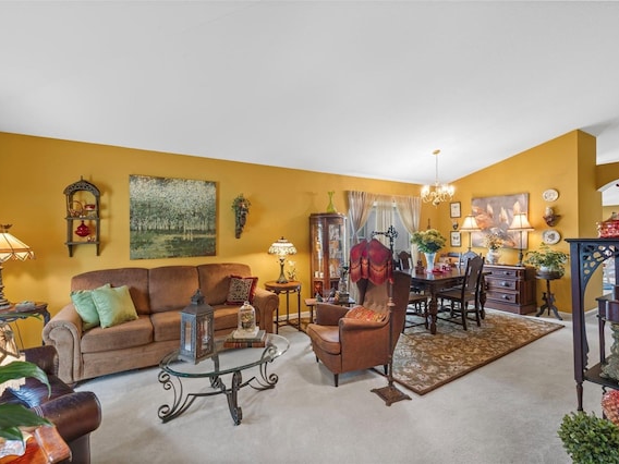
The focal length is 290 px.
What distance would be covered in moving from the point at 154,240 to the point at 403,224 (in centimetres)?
496

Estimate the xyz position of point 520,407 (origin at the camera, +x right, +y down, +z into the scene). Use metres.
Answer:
(1.70, 1.42, 2.41)

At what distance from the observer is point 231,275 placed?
161 inches

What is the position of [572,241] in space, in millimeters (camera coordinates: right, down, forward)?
(1630, 57, 1859)

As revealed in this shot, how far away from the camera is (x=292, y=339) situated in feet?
13.1

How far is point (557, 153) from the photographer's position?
527 cm

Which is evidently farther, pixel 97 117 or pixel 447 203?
pixel 447 203

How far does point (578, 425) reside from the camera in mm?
1401

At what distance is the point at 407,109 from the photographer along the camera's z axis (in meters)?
3.77

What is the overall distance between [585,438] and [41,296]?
477 cm

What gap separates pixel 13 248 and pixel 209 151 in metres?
2.40

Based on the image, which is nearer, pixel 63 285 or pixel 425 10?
pixel 425 10

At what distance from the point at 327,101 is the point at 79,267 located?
11.8 ft

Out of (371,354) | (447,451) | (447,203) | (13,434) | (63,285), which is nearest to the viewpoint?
(13,434)

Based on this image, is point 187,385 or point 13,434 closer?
point 13,434

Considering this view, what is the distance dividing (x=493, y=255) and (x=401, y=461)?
199 inches

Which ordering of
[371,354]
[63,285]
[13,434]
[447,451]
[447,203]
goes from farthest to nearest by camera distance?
[447,203] > [63,285] > [371,354] > [447,451] > [13,434]

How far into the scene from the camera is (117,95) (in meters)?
2.84

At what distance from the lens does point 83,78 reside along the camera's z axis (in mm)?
2584

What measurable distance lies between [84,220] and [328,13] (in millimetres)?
3551

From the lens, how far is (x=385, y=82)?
10.4ft

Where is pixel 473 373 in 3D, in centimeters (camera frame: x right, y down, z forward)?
(165, 142, 300)

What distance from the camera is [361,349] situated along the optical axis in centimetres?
279
